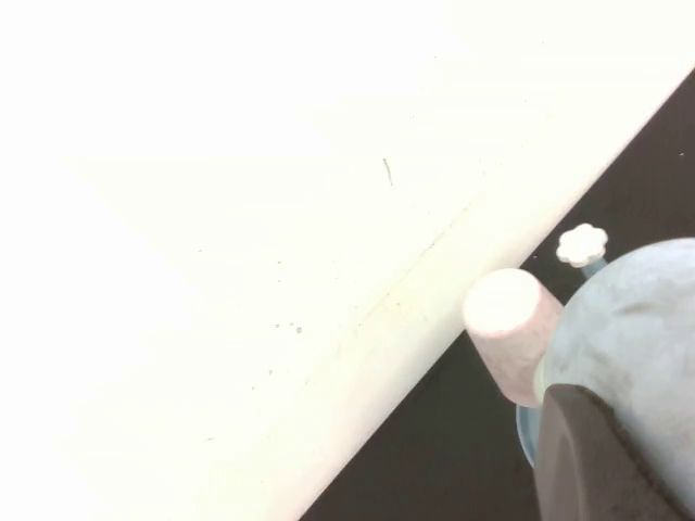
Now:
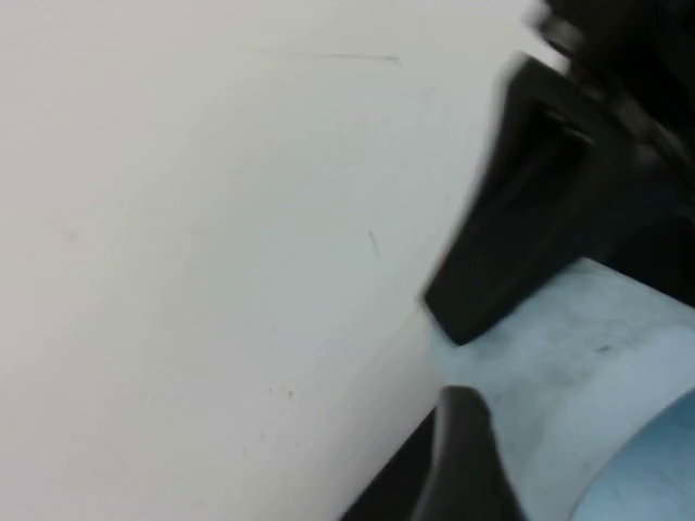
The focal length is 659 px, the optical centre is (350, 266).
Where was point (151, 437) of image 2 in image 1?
[156, 374]
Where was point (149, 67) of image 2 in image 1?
out of view
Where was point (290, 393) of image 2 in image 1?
[300, 330]
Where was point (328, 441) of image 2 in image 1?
[341, 378]
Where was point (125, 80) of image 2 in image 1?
out of view
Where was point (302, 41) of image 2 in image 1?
out of view
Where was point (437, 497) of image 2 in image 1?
on the gripper
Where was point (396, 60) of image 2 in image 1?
out of view
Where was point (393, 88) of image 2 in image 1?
out of view
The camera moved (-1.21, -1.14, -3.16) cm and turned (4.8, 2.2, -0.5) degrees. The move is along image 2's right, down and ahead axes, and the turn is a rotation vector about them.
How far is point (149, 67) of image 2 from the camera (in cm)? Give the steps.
Match in image 1: out of view, so can't triangulate
Depth by eye ≈ 45.0 cm
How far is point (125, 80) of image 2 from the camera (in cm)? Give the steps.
Match in image 1: out of view, so can't triangulate
Depth by eye ≈ 44.3 cm
